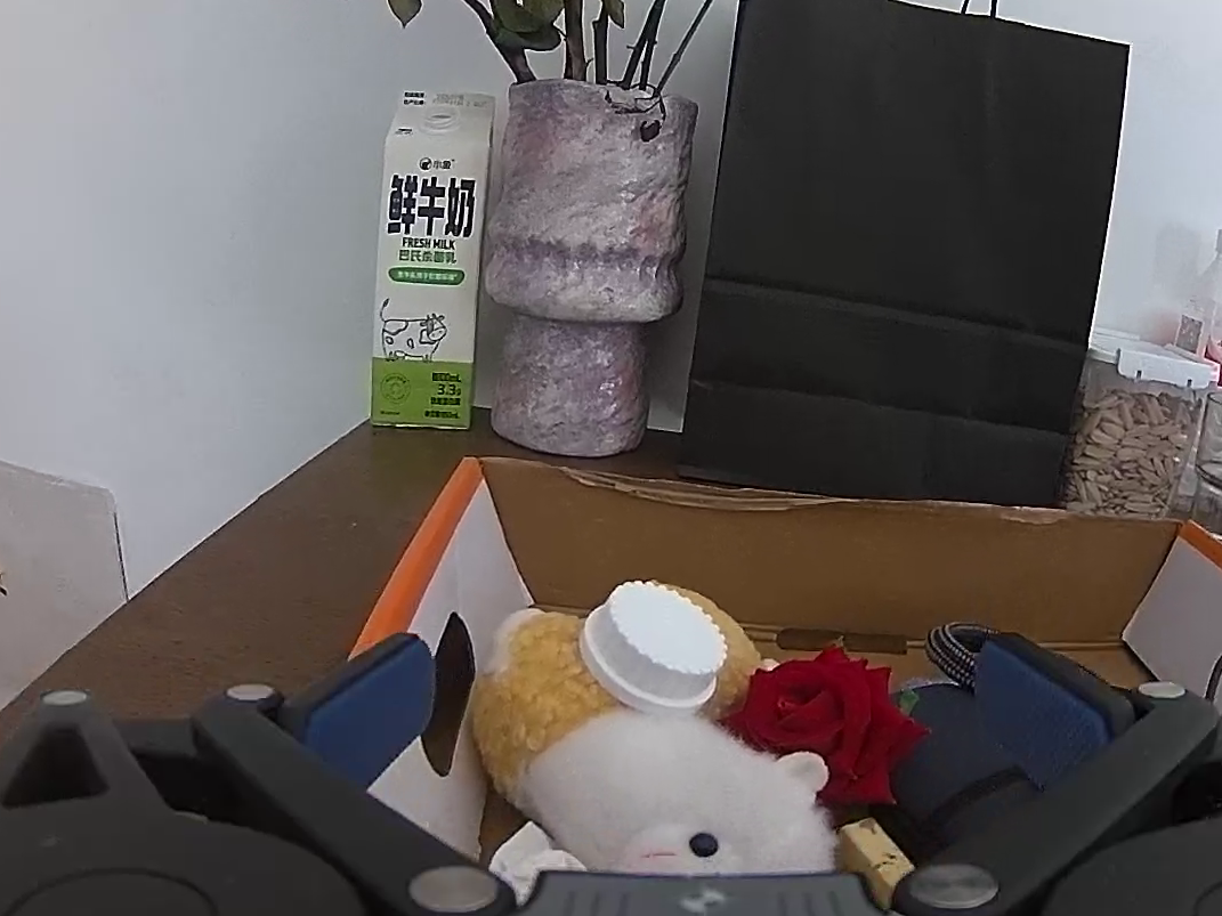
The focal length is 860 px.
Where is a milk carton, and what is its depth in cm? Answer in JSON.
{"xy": [437, 153], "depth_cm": 52.5}
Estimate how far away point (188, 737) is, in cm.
8.3
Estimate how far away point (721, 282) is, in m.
0.52
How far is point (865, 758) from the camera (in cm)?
23.2
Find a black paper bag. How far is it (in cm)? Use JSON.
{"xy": [913, 200], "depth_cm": 50.9}
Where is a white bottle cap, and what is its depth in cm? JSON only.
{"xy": [653, 647], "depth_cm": 22.1}
